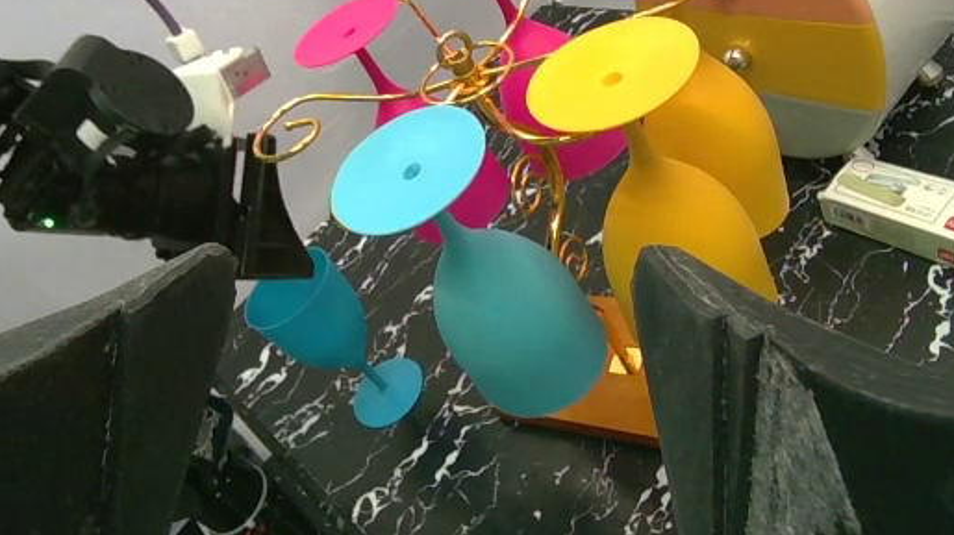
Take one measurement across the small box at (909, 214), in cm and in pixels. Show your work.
True size ≈ 6.0 cm
Edge pixels: (898, 249), (923, 175)
Size in pixels = √((923 − 898)² + (249 − 175)²) = 78 px
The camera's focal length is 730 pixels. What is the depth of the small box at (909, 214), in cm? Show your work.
Distance from the camera = focal length × true size ÷ size in pixels = 730 × 6.0 ÷ 78 = 56.2 cm
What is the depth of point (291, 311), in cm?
62.6
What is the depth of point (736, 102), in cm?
39.7
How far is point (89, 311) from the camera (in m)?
0.100
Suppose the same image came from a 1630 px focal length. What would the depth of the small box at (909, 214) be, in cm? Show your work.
Distance from the camera = focal length × true size ÷ size in pixels = 1630 × 6.0 ÷ 78 = 125.4 cm
